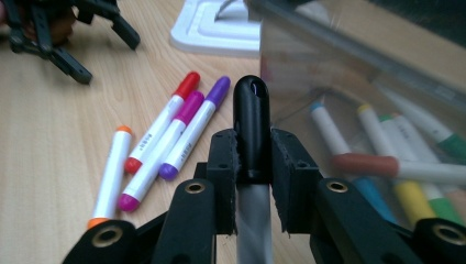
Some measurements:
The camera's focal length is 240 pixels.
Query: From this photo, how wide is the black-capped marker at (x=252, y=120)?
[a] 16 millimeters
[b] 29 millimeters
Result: a
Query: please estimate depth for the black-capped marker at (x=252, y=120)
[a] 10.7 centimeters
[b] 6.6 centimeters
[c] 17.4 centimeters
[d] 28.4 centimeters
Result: a
